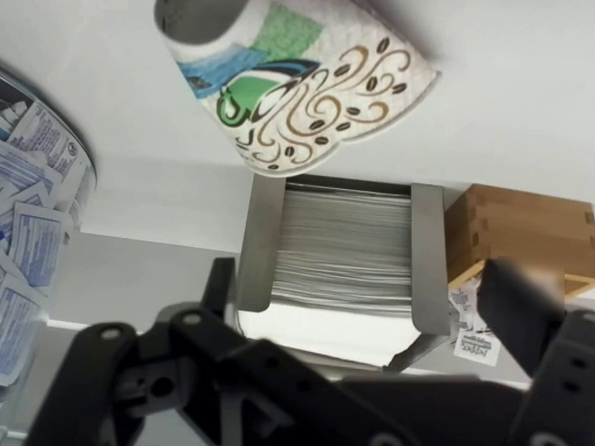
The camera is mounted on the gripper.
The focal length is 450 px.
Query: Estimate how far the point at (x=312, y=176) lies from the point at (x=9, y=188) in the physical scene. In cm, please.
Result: ~19.7 cm
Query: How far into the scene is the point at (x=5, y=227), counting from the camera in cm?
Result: ~25.2 cm
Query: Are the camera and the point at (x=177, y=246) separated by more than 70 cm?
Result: No
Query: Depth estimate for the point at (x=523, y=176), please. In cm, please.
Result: ~31.6 cm
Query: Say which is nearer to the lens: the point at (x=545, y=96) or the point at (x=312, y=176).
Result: The point at (x=545, y=96)
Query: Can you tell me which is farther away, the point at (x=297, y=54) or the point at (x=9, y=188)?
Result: The point at (x=9, y=188)
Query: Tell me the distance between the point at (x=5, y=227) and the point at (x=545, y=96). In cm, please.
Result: ~30.7 cm
